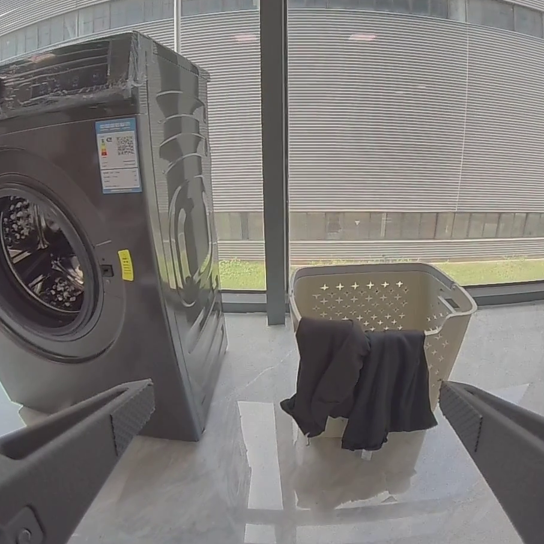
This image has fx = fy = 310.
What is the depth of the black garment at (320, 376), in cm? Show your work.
Real size ≈ 10.5 cm
Endpoints: (298, 371), (356, 384)
Apparent size = √((356 - 298)² + (384 - 371)²) = 59 px
Distance = focal length · real size / apparent size = 310 · 10.5 / 59 = 55.2 cm
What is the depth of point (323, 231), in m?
1.157
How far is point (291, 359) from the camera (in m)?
0.939
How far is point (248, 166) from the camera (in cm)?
106.1
